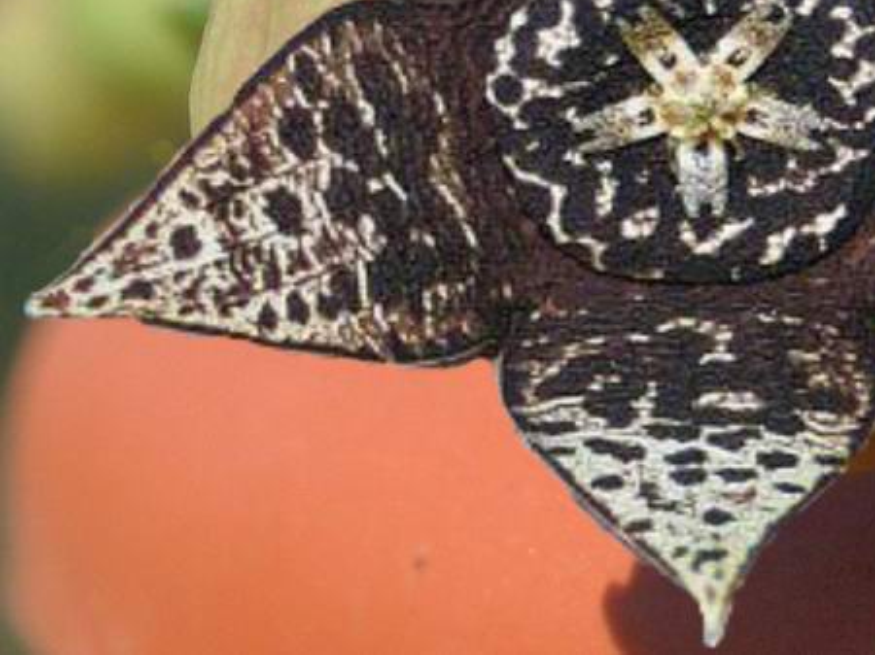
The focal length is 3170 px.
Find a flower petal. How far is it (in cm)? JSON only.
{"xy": [312, 210], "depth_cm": 11.4}
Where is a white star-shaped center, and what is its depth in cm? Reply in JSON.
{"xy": [702, 102], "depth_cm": 12.1}
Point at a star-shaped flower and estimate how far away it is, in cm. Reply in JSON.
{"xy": [710, 94], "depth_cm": 12.1}
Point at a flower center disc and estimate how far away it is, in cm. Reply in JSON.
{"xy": [700, 102], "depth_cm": 12.1}
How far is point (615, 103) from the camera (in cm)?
12.2
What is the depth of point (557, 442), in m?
0.108
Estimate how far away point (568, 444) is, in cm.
10.8
